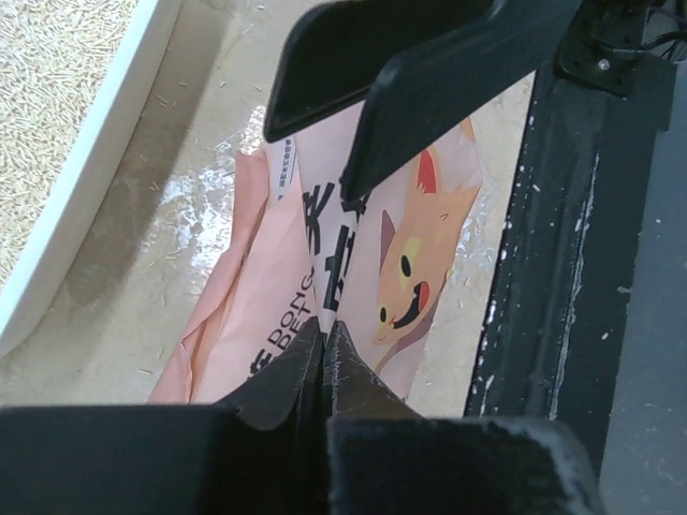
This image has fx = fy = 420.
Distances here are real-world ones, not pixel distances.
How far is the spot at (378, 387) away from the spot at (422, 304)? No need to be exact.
Approximately 13 cm.
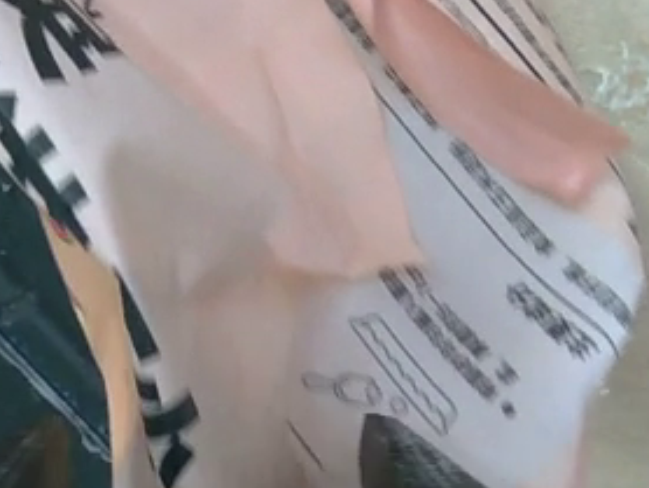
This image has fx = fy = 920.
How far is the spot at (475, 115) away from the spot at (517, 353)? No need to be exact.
Approximately 4 cm.
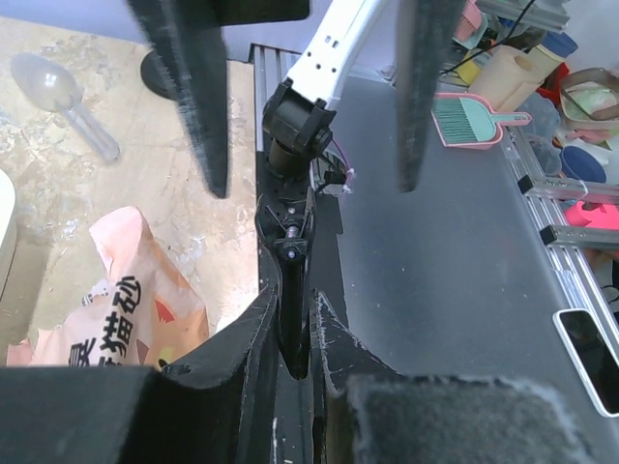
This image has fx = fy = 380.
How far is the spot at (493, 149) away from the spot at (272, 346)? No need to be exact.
Approximately 78 cm.
